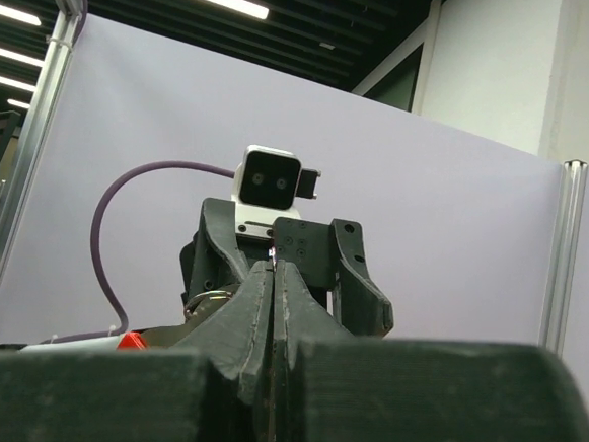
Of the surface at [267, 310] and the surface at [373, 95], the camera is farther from the surface at [373, 95].
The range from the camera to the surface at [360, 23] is 2.5 m.
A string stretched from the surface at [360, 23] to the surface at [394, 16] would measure 0.2 m.
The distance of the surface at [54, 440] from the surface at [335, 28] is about 2.8 m.
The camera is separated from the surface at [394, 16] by 2.4 m.
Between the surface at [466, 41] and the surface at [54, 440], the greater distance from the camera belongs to the surface at [466, 41].
